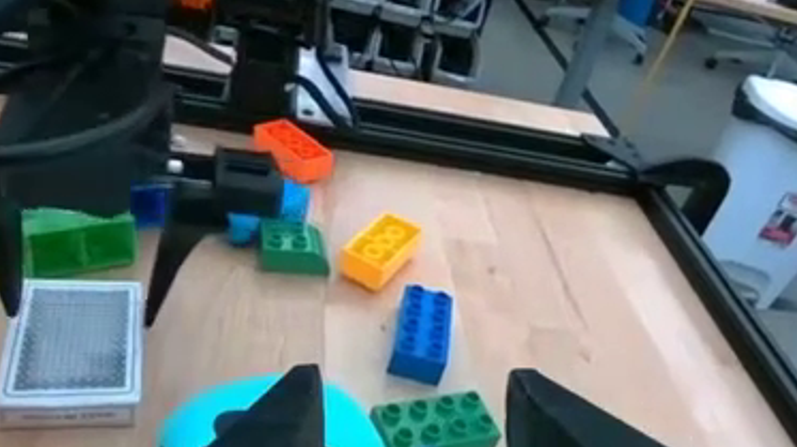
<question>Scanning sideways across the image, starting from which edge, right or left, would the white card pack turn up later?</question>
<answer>right</answer>
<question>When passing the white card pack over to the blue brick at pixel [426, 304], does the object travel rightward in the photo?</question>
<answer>yes</answer>
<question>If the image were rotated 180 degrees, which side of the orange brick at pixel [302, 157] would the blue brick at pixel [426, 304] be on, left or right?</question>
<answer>left</answer>
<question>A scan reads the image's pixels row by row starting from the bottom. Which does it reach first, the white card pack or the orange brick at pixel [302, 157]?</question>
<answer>the white card pack</answer>
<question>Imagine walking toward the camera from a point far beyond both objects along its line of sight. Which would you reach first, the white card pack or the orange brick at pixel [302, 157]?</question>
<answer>the orange brick</answer>
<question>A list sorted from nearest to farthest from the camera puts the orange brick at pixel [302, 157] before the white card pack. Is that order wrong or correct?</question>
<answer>wrong</answer>
